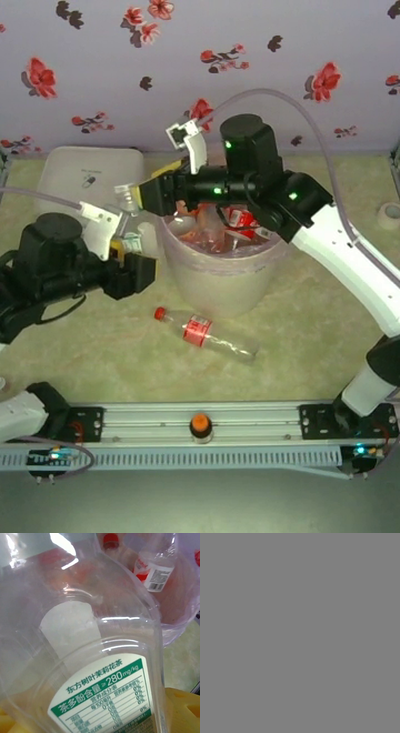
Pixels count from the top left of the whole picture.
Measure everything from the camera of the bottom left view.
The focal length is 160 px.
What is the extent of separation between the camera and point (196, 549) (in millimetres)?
639

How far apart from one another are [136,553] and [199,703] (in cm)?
29.7

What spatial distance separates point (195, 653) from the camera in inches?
23.08

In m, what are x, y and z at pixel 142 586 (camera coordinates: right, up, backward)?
(0.078, 0.085, -0.294)

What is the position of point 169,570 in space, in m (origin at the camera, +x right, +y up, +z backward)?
(0.116, 0.105, -0.268)

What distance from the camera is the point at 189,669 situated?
1.777 ft

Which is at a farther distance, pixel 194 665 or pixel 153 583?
pixel 194 665

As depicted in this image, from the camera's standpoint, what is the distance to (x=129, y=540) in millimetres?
306

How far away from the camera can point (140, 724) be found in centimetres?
5.8

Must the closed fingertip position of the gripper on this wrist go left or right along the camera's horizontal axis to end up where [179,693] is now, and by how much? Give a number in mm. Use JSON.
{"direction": "right", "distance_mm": 31}

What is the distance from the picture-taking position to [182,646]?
0.584m

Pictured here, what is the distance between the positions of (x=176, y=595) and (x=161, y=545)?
9.0cm

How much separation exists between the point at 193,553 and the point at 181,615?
627 millimetres

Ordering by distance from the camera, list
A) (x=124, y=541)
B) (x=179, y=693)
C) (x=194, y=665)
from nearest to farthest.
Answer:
1. (x=179, y=693)
2. (x=124, y=541)
3. (x=194, y=665)

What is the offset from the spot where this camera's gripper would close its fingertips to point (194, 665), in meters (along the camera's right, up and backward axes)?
(0.328, -0.085, -0.461)

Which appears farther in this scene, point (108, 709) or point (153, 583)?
point (153, 583)

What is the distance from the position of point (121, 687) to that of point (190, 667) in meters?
0.589

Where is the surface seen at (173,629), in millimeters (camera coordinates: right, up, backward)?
(80, 4, -174)

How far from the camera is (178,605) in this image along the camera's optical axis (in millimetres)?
221

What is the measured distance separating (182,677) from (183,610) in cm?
39.8

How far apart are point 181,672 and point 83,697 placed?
560mm

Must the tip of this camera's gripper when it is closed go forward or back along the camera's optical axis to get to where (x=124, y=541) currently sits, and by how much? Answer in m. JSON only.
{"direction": "forward", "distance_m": 0.218}

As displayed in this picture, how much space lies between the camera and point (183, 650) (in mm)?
574

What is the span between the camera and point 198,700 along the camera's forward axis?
6.7 centimetres

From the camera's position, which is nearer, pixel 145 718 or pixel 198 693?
pixel 145 718

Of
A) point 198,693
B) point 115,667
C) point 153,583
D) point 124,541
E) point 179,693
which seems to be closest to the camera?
point 115,667

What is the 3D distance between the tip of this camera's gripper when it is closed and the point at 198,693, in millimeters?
519
